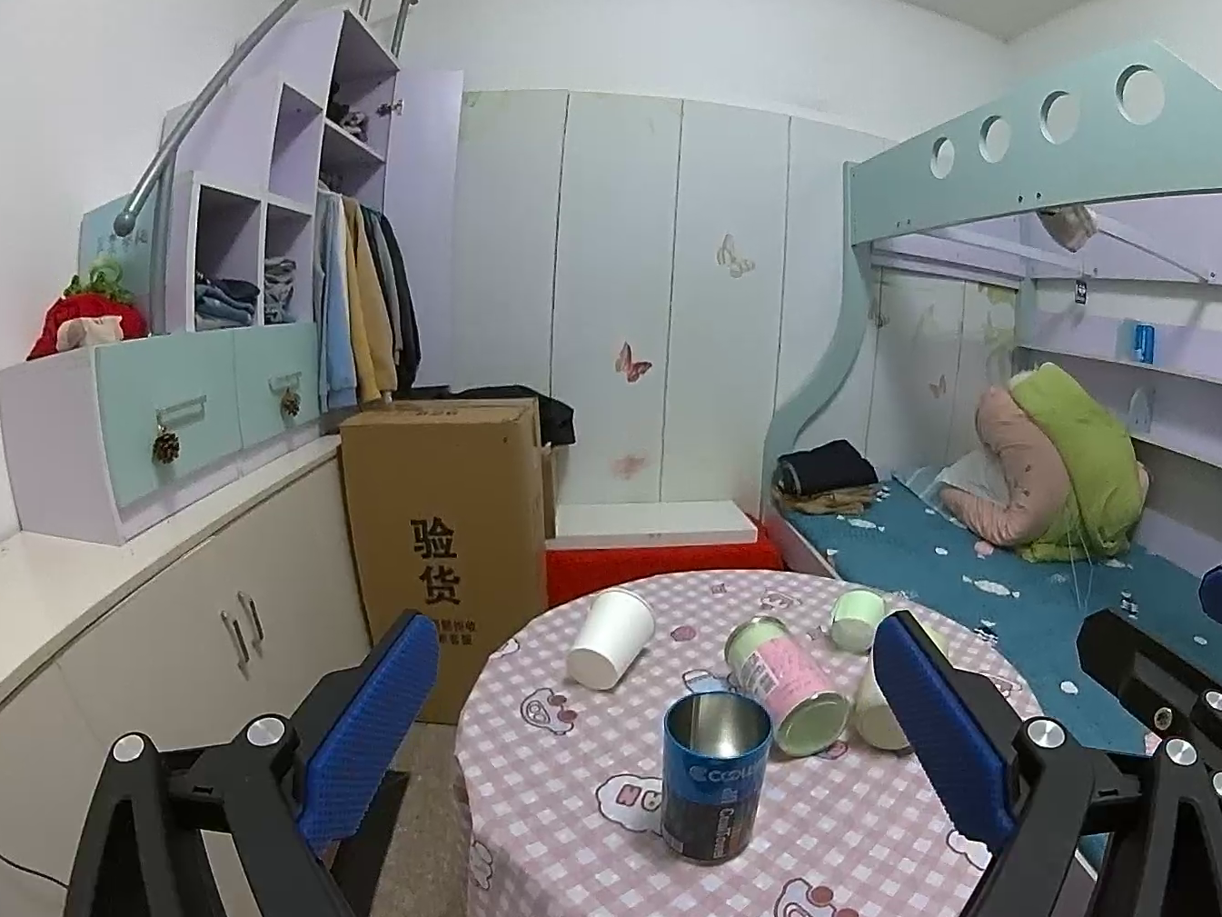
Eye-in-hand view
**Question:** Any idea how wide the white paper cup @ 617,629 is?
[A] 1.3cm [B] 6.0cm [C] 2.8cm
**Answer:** [B]

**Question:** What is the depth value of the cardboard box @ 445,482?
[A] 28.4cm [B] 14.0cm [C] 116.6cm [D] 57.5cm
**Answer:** [C]

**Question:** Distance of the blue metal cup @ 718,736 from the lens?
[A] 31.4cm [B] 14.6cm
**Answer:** [A]

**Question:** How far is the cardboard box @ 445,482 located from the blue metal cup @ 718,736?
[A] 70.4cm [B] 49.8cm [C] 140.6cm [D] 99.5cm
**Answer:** [D]

